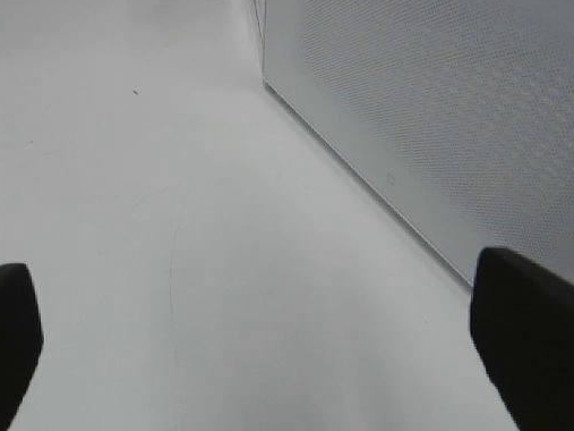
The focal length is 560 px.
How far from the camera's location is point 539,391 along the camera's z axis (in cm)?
10.4

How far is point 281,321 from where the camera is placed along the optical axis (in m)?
0.394

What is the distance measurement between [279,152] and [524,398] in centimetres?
39.5

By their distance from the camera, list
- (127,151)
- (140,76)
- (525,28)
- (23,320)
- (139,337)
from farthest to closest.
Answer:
(140,76)
(127,151)
(139,337)
(525,28)
(23,320)

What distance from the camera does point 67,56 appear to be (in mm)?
556

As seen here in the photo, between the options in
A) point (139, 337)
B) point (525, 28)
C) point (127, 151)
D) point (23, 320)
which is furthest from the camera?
point (127, 151)

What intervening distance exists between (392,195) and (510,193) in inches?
4.67

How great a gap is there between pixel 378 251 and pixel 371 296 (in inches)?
1.58

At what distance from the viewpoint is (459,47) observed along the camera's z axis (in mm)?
315

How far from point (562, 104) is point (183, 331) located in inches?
10.47

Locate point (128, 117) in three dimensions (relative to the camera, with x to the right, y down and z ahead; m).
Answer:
(-0.147, -0.091, 0.508)

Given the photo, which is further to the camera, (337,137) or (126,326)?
(337,137)

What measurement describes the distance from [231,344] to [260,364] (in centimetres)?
2.4

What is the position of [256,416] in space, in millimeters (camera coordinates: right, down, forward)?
(-19, 125, 355)

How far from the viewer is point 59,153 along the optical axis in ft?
1.561

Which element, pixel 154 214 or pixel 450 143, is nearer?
pixel 450 143

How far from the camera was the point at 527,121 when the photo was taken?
0.300 metres

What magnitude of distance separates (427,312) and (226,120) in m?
0.243

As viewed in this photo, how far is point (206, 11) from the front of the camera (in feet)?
2.015

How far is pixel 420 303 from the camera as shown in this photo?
0.410m

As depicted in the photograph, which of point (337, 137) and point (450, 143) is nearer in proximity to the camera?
point (450, 143)

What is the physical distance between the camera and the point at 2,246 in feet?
1.369

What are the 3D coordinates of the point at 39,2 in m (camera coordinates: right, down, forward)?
(-0.278, -0.238, 0.609)
